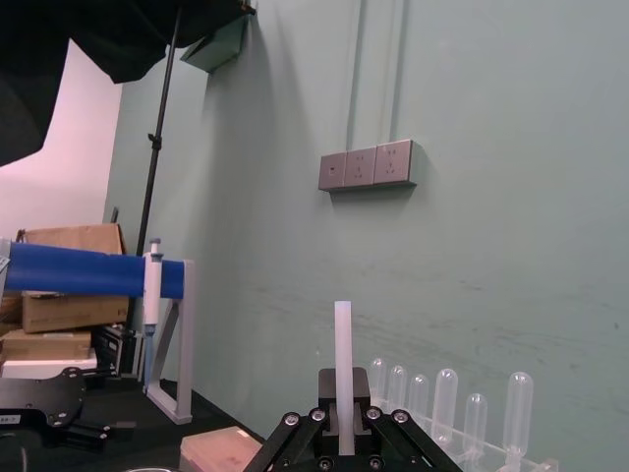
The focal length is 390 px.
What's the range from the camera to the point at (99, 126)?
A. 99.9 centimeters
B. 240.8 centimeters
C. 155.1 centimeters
B
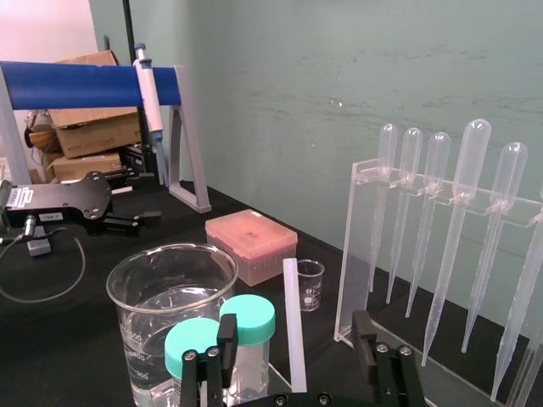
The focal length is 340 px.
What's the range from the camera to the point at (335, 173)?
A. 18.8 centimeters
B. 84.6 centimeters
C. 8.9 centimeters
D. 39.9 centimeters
B
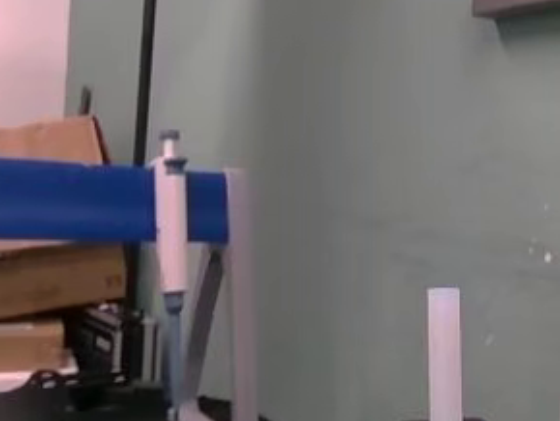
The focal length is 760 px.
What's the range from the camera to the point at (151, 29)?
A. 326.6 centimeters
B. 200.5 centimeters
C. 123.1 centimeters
C
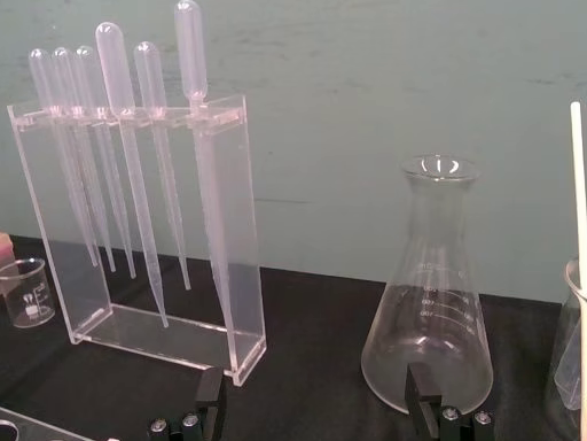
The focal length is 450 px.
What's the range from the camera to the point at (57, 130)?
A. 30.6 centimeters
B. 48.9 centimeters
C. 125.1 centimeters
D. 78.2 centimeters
A
